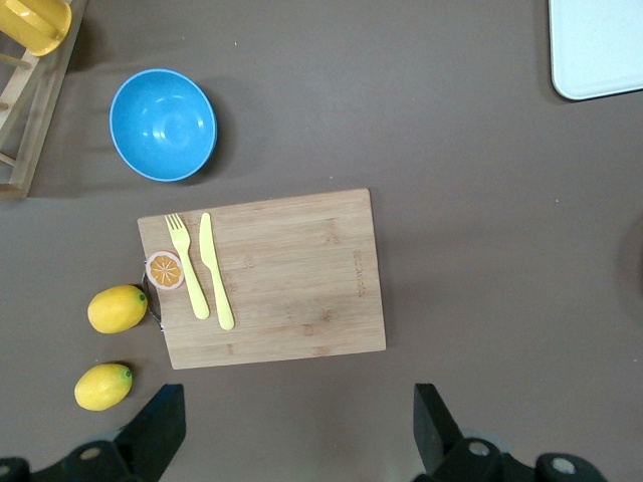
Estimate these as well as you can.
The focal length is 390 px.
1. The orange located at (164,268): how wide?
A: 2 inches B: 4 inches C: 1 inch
A: 2 inches
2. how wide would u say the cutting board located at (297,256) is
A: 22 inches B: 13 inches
B: 13 inches
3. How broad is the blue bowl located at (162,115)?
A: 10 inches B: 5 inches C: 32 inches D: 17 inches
B: 5 inches
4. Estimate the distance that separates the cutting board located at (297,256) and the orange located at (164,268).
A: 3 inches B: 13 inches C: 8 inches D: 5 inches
C: 8 inches
